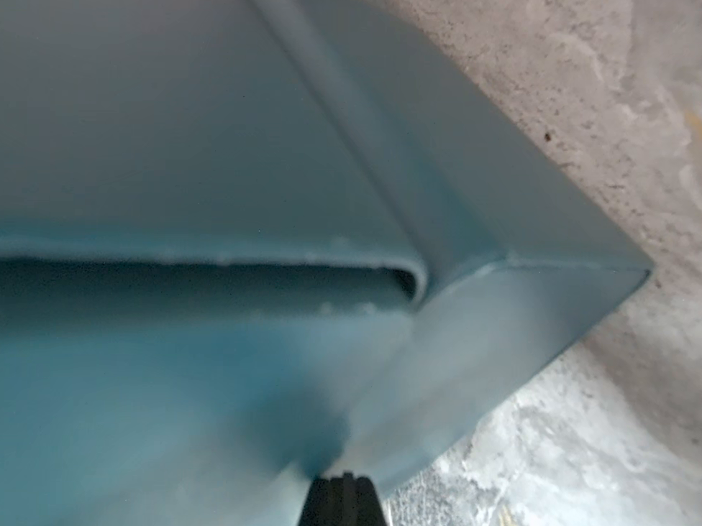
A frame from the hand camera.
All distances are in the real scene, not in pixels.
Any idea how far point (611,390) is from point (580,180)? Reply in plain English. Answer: About 4.6cm.
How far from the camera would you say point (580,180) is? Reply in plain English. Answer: Roughly 11.6cm from the viewpoint.
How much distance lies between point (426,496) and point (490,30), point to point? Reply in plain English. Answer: Approximately 12.8cm.
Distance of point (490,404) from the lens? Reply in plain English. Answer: The depth is 12.2cm.
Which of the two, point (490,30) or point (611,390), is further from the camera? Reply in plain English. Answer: Farther: point (490,30)
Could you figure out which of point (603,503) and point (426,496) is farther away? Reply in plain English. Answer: Probably point (426,496).
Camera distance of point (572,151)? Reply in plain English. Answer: It's about 11.7cm away.
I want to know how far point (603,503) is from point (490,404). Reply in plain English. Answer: Roughly 3.0cm.
